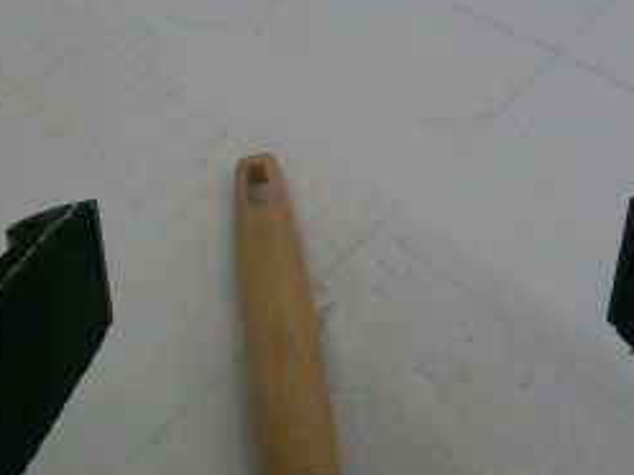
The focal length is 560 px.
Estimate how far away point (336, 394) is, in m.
0.17
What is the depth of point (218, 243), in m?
0.20
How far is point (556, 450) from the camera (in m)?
0.15
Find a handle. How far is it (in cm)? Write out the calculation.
Pixel: (282, 315)
Endpoints: (243, 336), (319, 326)
Span in pixels = sqrt((319 - 243)^2 + (336 - 326)^2) = 77 px
Actual span ≈ 2.3 cm
Depth = focal length * actual span / span in pixels = 560 * 2.3 / 77 = 16.7 cm
